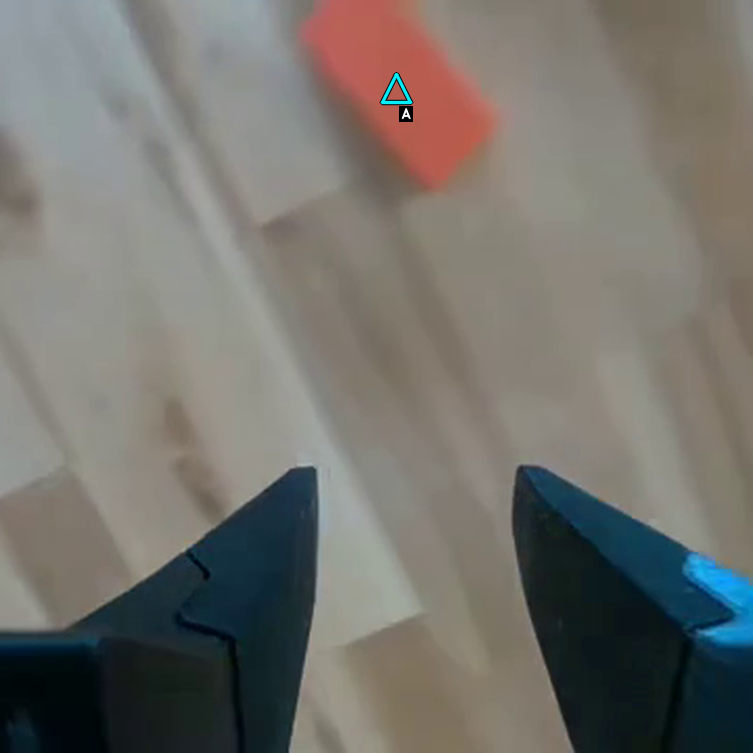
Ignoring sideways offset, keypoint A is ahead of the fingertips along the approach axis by 0.12 metres.
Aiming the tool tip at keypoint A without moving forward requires 0.00 metres to the left and 0.07 metres up.
